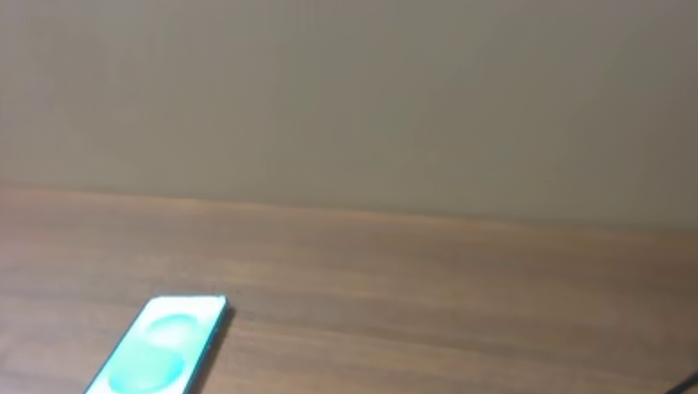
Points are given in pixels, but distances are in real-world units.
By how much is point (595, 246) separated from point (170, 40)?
486 millimetres

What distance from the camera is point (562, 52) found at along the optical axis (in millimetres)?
539

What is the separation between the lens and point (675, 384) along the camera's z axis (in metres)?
0.366

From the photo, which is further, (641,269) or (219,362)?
(641,269)

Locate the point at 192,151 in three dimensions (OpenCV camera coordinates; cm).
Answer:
(-18.2, -5.2, 68.5)

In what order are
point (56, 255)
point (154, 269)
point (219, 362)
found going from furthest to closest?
1. point (56, 255)
2. point (154, 269)
3. point (219, 362)

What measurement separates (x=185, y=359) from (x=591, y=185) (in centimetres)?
41.9

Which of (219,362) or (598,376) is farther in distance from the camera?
(219,362)

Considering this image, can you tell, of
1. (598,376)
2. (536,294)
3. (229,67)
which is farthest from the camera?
(229,67)

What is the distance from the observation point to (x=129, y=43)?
0.652 m

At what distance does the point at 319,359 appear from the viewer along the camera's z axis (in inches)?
16.13

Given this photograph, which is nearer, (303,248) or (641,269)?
(641,269)

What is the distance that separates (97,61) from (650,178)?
60.5 cm

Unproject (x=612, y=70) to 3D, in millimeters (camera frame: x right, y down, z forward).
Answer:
(244, -116, 534)

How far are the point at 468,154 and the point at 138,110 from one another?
379mm

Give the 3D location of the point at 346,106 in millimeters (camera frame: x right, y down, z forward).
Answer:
(-2, -94, 616)

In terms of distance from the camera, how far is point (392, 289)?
1.624 feet

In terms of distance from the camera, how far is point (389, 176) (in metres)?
0.633

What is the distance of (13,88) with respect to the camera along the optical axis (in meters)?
0.716

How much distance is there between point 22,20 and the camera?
67.6cm

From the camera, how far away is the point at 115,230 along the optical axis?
632 millimetres

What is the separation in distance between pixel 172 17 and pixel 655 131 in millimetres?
500

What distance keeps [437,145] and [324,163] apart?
0.127 metres
